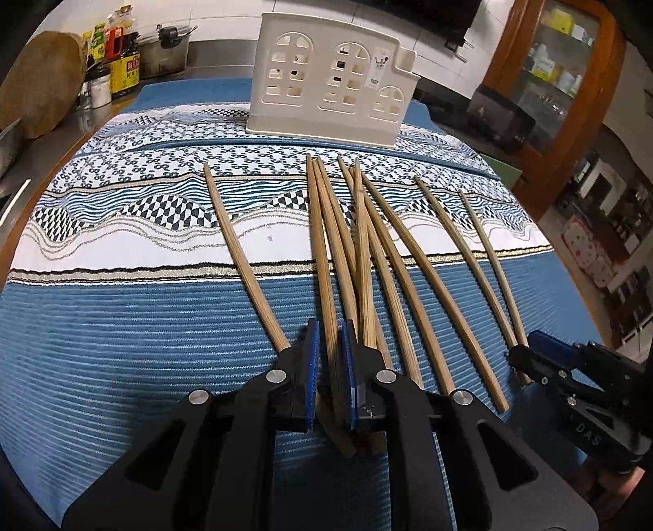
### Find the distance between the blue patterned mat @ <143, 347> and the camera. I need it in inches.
3.8in

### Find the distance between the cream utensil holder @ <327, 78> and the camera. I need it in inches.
8.2in

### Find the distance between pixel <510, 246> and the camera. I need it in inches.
9.4in

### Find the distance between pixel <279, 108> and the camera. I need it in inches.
9.0in

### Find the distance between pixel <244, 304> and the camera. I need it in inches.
5.0in

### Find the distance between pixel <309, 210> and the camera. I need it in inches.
7.4in

